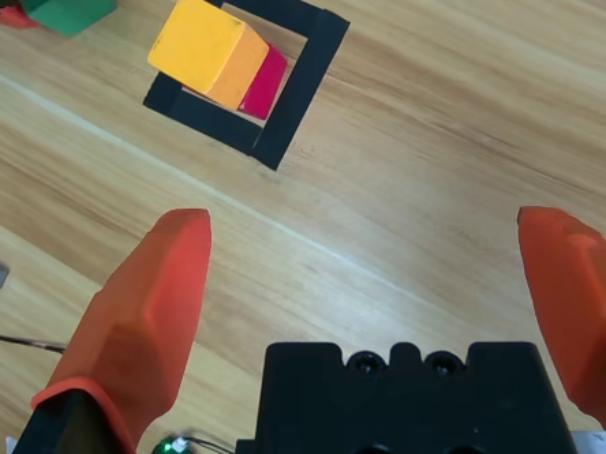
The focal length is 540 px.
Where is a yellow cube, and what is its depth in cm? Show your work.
Location: (209, 49)
Endpoints: (164, 25), (254, 76)
Size in the image = sqrt((254 - 164)^2 + (76 - 25)^2) = 103 px
True size ≈ 5.1 cm
Depth = focal length * true size / size in the image = 540 * 5.1 / 103 = 26.7 cm
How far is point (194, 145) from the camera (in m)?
0.342
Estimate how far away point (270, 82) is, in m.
0.317
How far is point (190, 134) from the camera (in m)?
0.343
